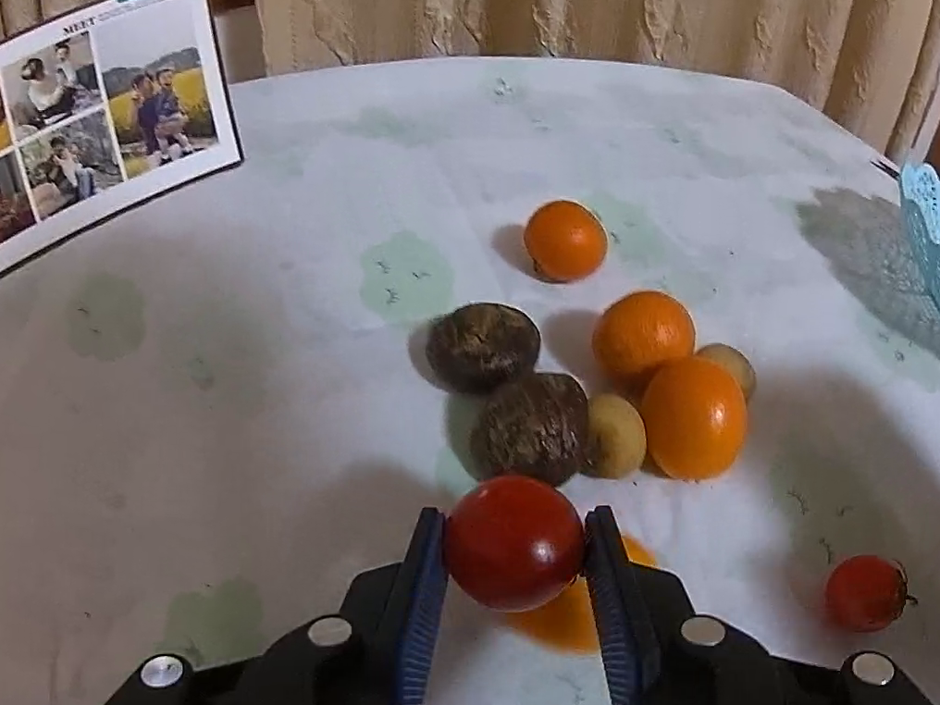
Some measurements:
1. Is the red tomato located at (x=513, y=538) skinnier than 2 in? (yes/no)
yes
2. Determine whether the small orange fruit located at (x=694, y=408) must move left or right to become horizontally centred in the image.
left
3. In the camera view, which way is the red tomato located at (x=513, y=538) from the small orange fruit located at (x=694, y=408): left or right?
left
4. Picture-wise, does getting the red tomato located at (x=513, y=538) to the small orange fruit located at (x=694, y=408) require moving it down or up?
up
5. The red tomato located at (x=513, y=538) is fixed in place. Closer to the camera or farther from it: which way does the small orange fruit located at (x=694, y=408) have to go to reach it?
closer
